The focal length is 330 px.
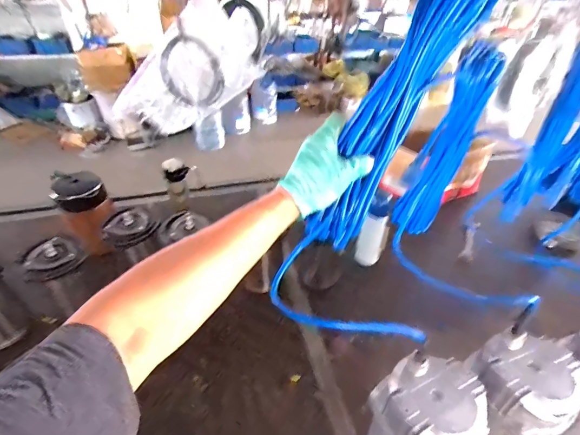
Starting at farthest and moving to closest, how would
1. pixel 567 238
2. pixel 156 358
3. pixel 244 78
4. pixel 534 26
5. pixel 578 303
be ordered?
pixel 567 238
pixel 578 303
pixel 534 26
pixel 244 78
pixel 156 358

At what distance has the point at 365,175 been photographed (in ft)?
1.451

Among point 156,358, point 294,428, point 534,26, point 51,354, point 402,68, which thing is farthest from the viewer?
point 294,428

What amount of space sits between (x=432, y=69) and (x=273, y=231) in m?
0.278

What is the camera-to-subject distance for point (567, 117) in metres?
0.618

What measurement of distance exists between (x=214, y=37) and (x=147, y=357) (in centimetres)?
40.3

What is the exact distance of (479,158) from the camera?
121.8cm

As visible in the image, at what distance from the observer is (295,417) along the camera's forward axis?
696 millimetres

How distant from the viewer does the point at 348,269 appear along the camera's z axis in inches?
37.67

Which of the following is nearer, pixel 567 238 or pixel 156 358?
pixel 156 358

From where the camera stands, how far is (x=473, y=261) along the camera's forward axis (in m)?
1.095

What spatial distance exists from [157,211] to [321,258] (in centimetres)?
58.0

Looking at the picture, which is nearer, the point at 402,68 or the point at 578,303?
the point at 402,68

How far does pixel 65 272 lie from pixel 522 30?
997 mm

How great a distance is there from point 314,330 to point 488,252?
662 millimetres

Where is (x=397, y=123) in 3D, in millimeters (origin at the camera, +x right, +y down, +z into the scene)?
(139, -122, 434)

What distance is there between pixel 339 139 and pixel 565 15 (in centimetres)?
40.2

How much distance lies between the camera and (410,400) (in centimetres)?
42.8

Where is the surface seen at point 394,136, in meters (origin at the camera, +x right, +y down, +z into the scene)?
(0.138, -0.107, 0.441)

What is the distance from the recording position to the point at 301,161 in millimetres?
433

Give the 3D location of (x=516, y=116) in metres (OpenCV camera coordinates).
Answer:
(0.387, -0.174, 0.572)

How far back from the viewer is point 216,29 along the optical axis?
17.99 inches

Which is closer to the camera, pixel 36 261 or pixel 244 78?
pixel 244 78
